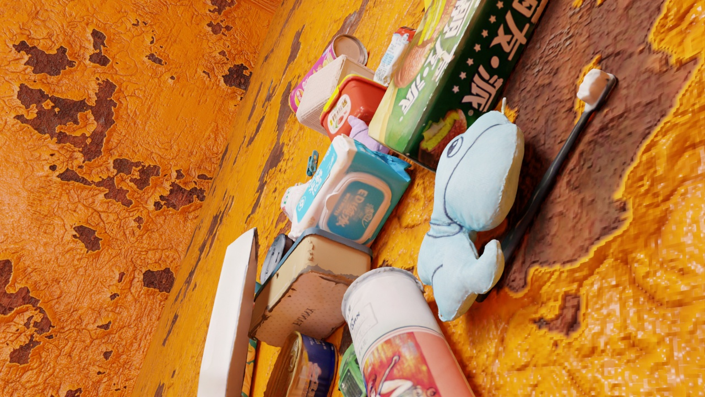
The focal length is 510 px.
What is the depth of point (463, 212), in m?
0.361
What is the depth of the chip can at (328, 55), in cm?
95.8
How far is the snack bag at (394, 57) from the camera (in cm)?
71.0
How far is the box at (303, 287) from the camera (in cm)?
57.0
